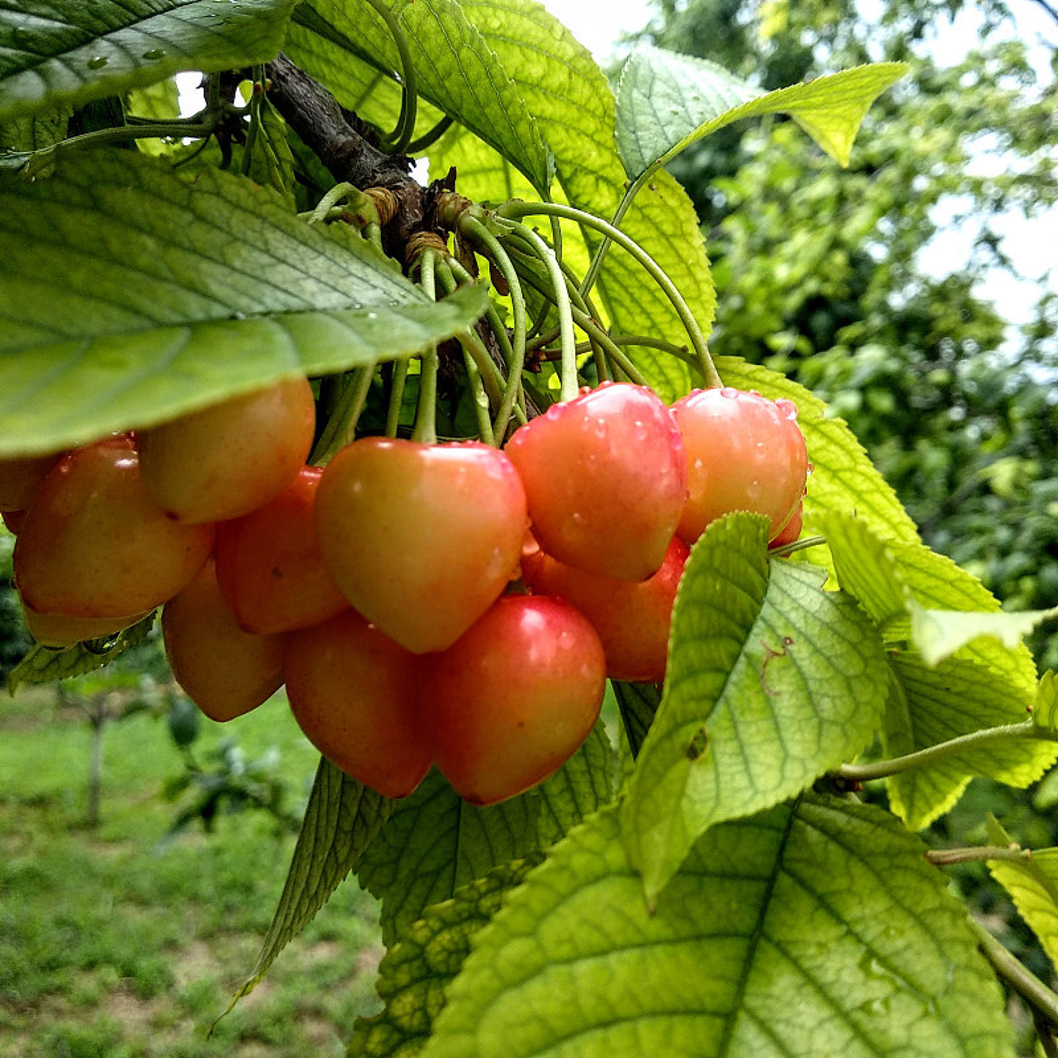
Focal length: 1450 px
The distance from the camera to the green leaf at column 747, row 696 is 0.152 metres.
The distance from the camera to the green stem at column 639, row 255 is 0.204 metres.
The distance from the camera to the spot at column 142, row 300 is 0.134 metres.
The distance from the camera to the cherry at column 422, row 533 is 0.146 metres.
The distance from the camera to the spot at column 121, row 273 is 0.138 metres.
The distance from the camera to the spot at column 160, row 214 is 0.147 metres.
